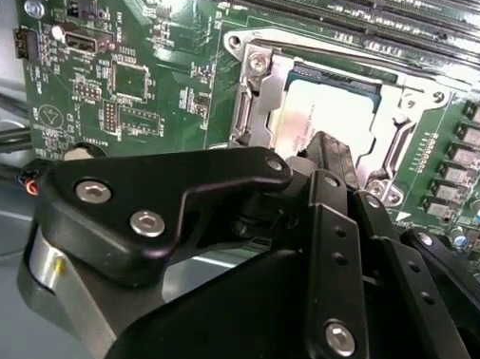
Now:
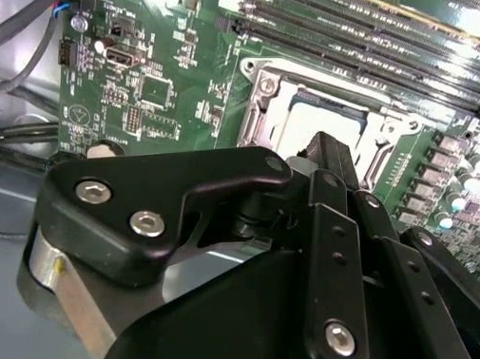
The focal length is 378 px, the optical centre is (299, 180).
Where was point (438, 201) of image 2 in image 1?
[474, 187]
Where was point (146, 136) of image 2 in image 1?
[127, 134]
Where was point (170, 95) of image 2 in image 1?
[148, 84]
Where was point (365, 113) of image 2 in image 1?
[378, 87]
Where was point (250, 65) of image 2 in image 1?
[235, 39]
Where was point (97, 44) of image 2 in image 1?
[54, 29]
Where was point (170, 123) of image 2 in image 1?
[152, 118]
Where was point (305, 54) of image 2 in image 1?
[300, 20]
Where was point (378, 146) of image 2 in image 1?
[397, 126]
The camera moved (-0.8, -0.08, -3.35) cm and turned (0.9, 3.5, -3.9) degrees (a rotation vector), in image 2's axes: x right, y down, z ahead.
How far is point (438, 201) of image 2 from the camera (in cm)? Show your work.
Match in image 1: (474, 187)
Lens distortion: small
Corrected for the turn = (474, 187) rotated by (-0.9, -3.5, 3.9) degrees = (446, 204)
Parallax in x = 446 - 438 = 8 px, too small to triangulate
Depth ~ 23.3 cm
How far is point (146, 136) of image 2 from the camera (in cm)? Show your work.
Match in image 1: (127, 134)
Lens distortion: small
Corrected for the turn = (127, 134) rotated by (-0.9, -3.5, 3.9) degrees = (102, 126)
Parallax in x = 102 - 146 = -44 px
Pixels from centre = 102 - 299 = -197 px
Depth = (focal length * move right - pixels from centre * move ahead) / parallax = (378 * (-0.8) - (-197) * (-3.35)) / (-44) = (-302.4 - 659.95) / (-44) = -962.35 / (-44) = 21.9 cm
